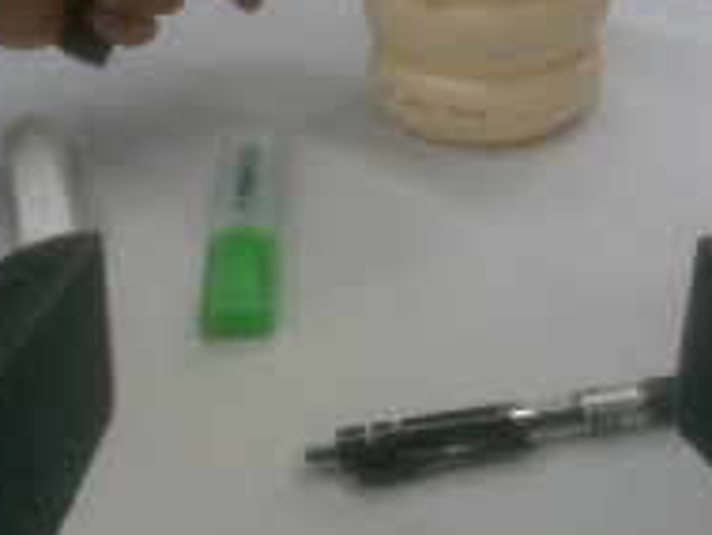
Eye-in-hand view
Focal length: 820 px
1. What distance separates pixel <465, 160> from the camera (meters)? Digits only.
0.34
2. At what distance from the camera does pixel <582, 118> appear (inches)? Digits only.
14
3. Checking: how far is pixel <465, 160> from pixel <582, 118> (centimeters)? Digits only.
6
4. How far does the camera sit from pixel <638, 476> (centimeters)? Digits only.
22
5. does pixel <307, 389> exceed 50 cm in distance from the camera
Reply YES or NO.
NO
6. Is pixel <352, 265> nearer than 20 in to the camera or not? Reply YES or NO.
YES
